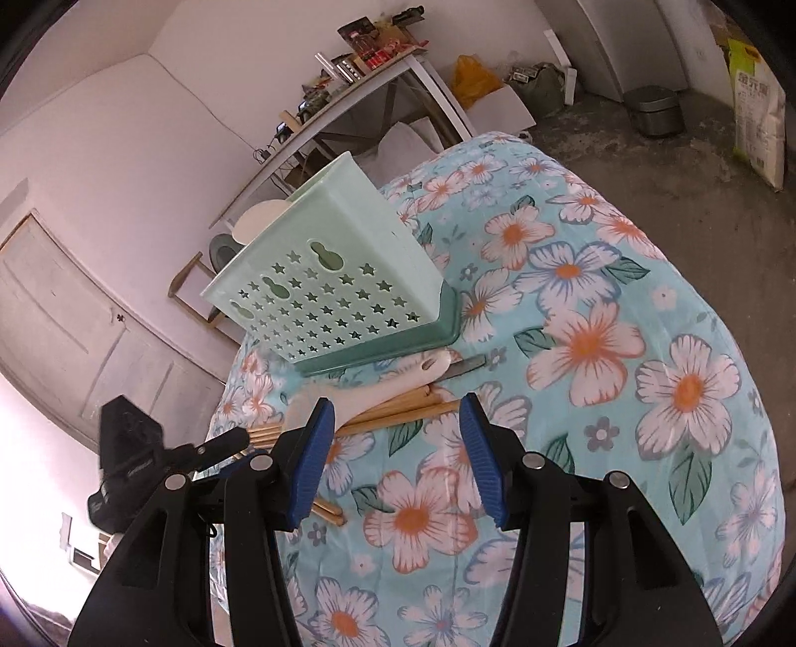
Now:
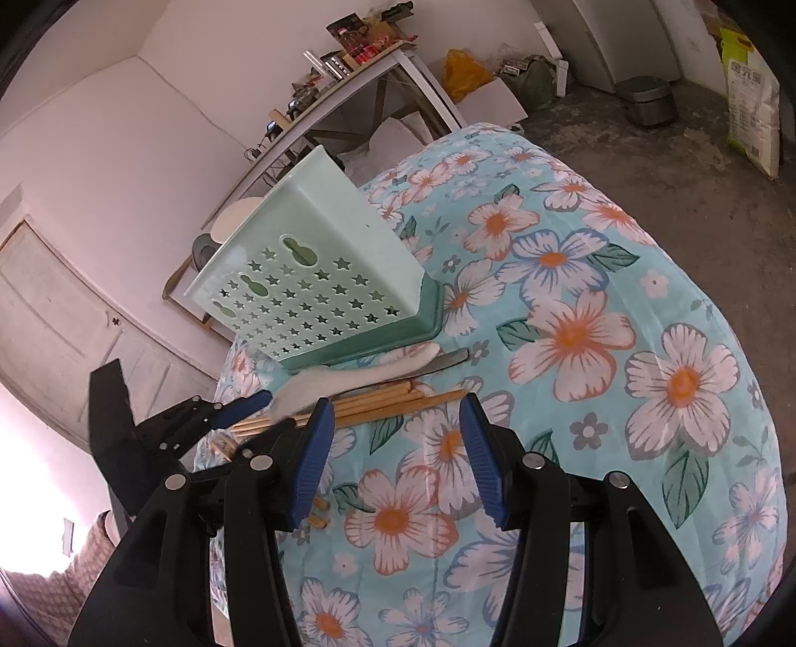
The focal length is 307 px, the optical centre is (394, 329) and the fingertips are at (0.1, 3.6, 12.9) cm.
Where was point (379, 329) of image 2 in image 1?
[399, 334]
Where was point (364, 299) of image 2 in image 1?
[386, 305]
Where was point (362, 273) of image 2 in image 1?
[387, 279]
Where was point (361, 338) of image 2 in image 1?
[380, 342]
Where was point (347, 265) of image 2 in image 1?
[372, 271]
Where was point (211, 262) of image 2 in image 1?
[232, 263]
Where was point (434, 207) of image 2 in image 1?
[450, 215]
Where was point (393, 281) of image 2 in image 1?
[416, 288]
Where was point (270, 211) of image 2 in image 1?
[299, 215]
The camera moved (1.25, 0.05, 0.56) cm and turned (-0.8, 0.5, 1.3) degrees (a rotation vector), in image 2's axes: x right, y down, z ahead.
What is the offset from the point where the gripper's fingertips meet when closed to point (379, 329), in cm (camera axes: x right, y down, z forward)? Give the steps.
Same point in image 1: (399, 334)
Lens distortion: small
Corrected for the turn = (399, 334) rotated by (0.8, -0.5, -1.3) degrees = (396, 330)
Parallax in x = 396 - 379 = 17 px
Pixels from centre = 396 - 394 = 2 px
Depth = (focal length * move right - pixels from centre * move ahead) / parallax = (307 * 1.25 - 2 * 0.56) / 17 = (383.75 - 1.12) / 17 = 382.63 / 17 = 22.5 cm
Right of the camera = (x - centre x) * depth / focal length = (379 - 394) * 22.5 / 307 = -1.1 cm
Down from the camera = (y - centre y) * depth / focal length = (329 - 329) * 22.5 / 307 = 0.0 cm
Offset = (right, down, depth) - fingertips = (-1.1, 0.0, 22.5) - (0.1, 3.6, 12.9) = (-1.2, -3.6, 9.6) cm
Between the fingers? no
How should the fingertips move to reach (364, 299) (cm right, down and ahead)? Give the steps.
Same point in image 1: (386, 305)
Lens distortion: small
Corrected for the turn = (386, 305) rotated by (0.8, -0.5, -1.3) degrees = (383, 301)
Parallax in x = 383 - 364 = 19 px
Pixels from centre = 383 - 394 = -11 px
Depth = (focal length * move right - pixels from centre * move ahead) / parallax = (307 * 1.25 - (-11) * 0.56) / 19 = (383.75 - (-6.16)) / 19 = 389.91 / 19 = 20.5 cm
Right of the camera = (x - centre x) * depth / focal length = (364 - 394) * 20.5 / 307 = -2.0 cm
Down from the camera = (y - centre y) * depth / focal length = (299 - 329) * 20.5 / 307 = -2.0 cm
Offset = (right, down, depth) - fingertips = (-2.0, -2.0, 20.5) - (0.1, 3.6, 12.9) = (-2.1, -5.6, 7.6) cm
Between the fingers? no
